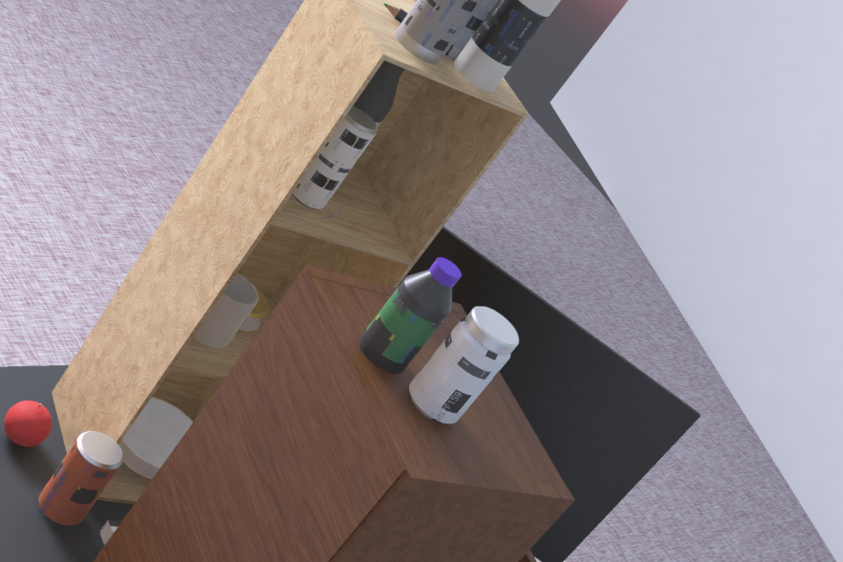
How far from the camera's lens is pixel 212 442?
1555mm

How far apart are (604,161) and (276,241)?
5.174m

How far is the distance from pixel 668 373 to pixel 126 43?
2492mm

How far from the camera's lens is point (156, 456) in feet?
6.696

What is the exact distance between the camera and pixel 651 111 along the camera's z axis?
6828 mm

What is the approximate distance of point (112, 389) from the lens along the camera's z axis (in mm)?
1886

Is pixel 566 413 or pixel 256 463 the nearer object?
pixel 256 463

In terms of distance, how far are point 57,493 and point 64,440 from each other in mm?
162

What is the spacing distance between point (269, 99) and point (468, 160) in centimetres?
26.4

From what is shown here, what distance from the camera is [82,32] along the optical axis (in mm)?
4884

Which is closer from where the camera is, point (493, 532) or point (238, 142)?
point (493, 532)

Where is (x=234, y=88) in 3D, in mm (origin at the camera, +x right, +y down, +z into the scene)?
(-713, -733, 5277)

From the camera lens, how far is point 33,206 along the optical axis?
3894 mm

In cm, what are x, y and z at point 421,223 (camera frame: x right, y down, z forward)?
(-0.1, -7.6, 182.3)

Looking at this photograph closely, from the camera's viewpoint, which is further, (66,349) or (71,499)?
(66,349)

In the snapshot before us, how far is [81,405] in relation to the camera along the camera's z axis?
6.389 feet

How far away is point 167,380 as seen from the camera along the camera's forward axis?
2.099m
